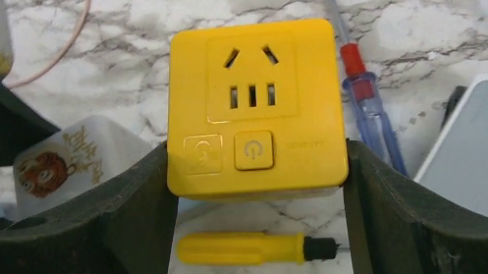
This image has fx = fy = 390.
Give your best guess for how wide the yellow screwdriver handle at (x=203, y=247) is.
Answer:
2 centimeters
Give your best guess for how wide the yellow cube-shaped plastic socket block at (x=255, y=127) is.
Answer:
6 centimeters
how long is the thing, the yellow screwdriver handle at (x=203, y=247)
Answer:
8 centimeters
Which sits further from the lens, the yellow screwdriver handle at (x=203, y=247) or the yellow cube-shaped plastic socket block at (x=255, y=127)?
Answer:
The yellow screwdriver handle
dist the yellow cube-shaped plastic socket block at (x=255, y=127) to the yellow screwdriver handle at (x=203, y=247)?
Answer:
15 centimeters
